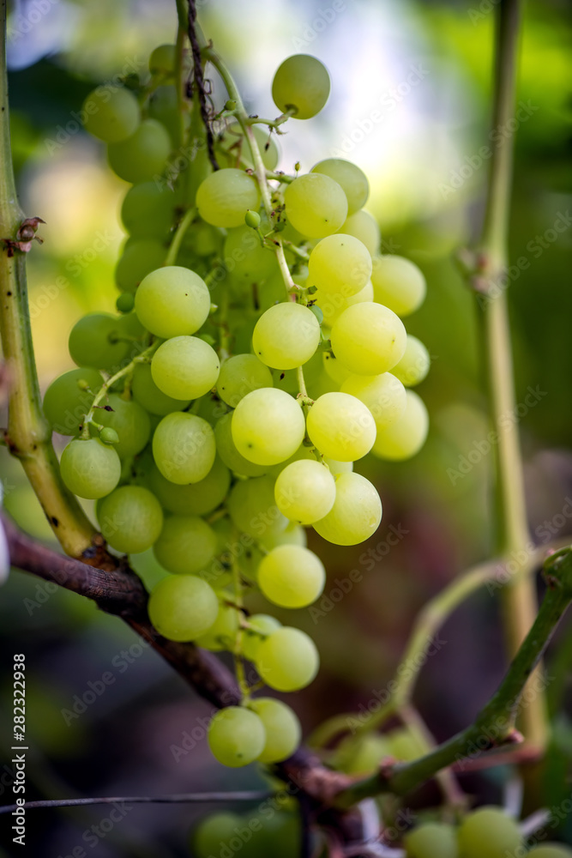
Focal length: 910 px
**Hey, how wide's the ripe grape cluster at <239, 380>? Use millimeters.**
~84 mm

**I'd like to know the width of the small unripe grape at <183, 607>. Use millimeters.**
~15 mm

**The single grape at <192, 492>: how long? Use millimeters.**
~16 mm

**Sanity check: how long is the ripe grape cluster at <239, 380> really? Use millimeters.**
~161 mm

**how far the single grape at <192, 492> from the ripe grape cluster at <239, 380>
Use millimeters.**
~29 mm

